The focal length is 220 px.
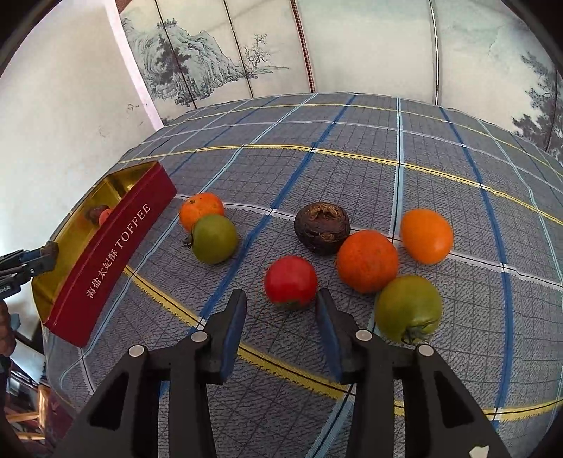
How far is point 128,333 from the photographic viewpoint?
0.433 ft

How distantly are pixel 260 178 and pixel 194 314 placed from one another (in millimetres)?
154

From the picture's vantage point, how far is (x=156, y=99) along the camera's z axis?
4.136ft

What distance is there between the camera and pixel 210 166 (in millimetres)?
277

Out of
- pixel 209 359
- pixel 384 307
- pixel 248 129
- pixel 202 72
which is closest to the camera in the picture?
pixel 209 359

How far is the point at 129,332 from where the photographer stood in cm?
13.3

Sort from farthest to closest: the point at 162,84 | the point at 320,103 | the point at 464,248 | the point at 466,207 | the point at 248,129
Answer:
the point at 162,84 > the point at 320,103 > the point at 248,129 > the point at 466,207 > the point at 464,248

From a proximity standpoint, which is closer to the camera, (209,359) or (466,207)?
(209,359)

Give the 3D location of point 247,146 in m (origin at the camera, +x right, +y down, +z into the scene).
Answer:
(-0.046, -0.131, 0.281)

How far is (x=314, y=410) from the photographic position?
0.085m

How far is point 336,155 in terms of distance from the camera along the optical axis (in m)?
0.227

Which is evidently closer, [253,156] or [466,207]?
[466,207]

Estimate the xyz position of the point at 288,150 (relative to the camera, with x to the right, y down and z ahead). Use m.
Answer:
(0.010, -0.111, 0.255)

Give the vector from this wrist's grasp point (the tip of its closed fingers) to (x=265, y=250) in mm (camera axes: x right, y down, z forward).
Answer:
(-12, -29, 31)

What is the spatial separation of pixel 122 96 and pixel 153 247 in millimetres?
1879

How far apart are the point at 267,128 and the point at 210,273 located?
0.900 feet

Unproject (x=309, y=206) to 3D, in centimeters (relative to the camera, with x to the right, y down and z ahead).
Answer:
(1.9, -2.2, 14.6)

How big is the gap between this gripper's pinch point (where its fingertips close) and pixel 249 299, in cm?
2.3

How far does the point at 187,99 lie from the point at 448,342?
1.709 m

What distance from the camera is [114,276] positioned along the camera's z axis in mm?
171

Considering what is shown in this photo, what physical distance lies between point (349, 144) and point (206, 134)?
0.295 m

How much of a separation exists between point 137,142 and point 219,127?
160.0 cm

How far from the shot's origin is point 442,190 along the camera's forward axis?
16.2 cm

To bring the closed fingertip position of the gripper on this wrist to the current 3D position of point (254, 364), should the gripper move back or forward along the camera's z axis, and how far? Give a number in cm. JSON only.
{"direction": "back", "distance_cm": 2.1}

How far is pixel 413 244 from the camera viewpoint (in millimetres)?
115

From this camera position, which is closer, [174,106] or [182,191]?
[182,191]

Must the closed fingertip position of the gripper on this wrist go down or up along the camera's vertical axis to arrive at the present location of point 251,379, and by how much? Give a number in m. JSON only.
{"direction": "down", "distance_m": 0.041}
